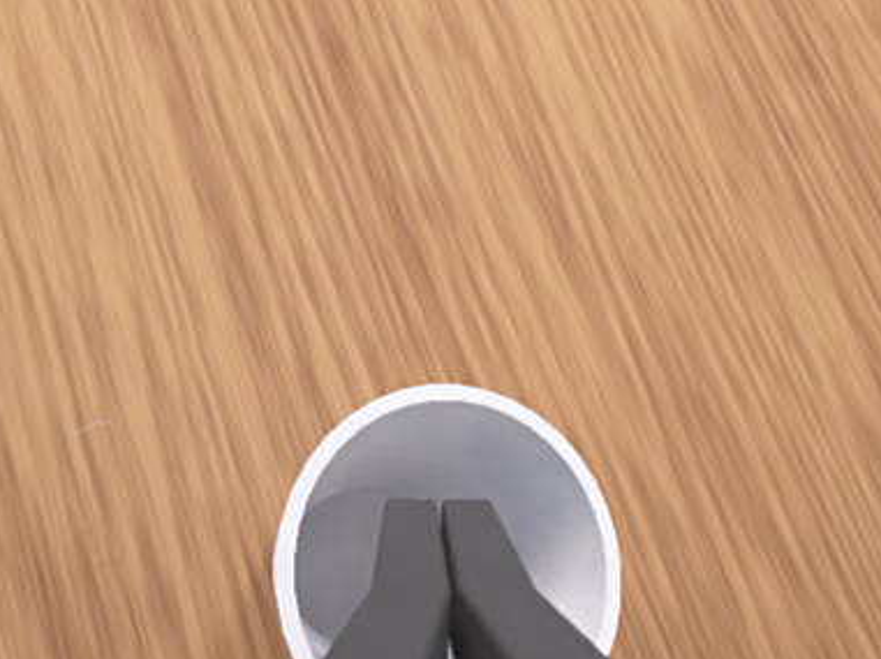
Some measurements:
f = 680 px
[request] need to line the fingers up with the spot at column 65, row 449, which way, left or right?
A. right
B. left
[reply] B
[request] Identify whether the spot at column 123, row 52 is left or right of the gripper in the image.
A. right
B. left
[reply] B
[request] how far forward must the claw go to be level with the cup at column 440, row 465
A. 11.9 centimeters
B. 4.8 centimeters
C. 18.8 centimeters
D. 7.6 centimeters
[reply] B
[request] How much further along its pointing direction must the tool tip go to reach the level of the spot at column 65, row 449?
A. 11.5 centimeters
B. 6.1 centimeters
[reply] B
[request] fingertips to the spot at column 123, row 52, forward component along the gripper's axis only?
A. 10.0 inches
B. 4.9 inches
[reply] B
